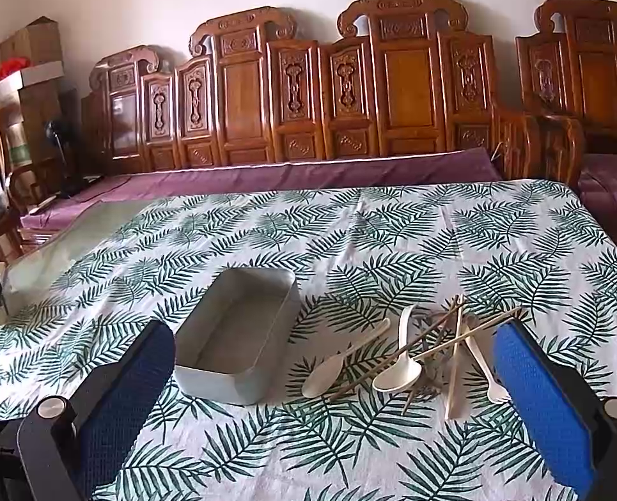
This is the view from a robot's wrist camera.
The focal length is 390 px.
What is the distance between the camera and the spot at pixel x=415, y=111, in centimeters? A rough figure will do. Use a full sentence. Seen from the camera, the spot at pixel x=415, y=111 lies at a depth of 143 centimeters.
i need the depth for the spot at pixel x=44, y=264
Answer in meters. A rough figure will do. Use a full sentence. The z-distance from the camera to the spot at pixel x=44, y=264 is 0.82 meters.
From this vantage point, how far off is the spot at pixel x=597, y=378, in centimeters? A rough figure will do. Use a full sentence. The spot at pixel x=597, y=378 appears at a camera distance of 35 centimeters.
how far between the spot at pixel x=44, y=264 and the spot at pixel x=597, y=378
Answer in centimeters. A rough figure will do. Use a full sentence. The 3D distance between the spot at pixel x=44, y=264 and the spot at pixel x=597, y=378 comes to 110 centimeters.
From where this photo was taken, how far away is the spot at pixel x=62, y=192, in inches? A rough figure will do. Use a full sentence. The camera sees the spot at pixel x=62, y=192 at a depth of 67 inches.
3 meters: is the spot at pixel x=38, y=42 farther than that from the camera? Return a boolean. False
